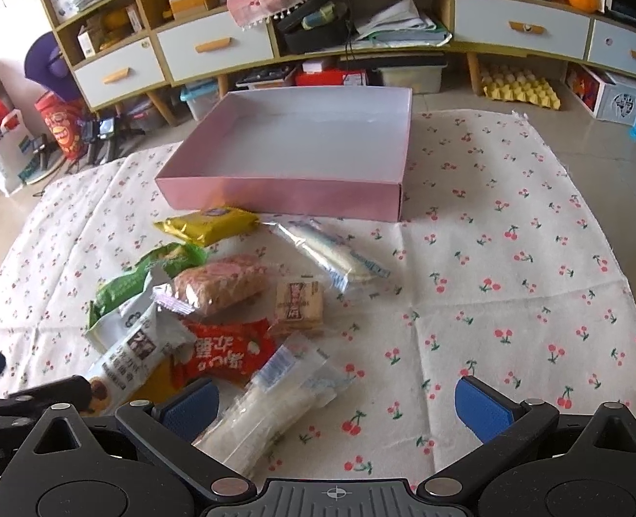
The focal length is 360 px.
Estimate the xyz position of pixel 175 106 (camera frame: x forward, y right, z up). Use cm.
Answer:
(123.7, -54.7, 58.8)

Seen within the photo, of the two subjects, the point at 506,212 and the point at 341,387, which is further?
the point at 506,212

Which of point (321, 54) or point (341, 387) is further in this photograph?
point (321, 54)

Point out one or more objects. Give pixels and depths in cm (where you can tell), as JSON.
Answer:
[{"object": "clear rice-cracker pack", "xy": [278, 405]}, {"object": "pink box", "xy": [288, 193], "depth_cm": 32.7}, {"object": "cherry-print cloth", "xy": [507, 298], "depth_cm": 25.3}]

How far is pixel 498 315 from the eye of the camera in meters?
0.246

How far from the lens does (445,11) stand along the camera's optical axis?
0.869m

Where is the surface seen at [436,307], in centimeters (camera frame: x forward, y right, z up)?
(26.0, 8.9, -3.6)

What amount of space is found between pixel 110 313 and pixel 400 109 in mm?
389

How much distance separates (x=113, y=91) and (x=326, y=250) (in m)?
1.272

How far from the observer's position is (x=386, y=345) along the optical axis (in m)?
0.248

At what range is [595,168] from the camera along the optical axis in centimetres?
79.4

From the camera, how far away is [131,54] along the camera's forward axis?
978 millimetres

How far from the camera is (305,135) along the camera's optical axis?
0.434m

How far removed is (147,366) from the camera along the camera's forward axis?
213 mm

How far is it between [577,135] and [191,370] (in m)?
1.219

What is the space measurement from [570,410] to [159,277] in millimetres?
315

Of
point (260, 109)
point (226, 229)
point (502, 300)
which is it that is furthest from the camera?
point (260, 109)

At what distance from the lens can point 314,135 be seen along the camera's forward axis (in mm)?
431
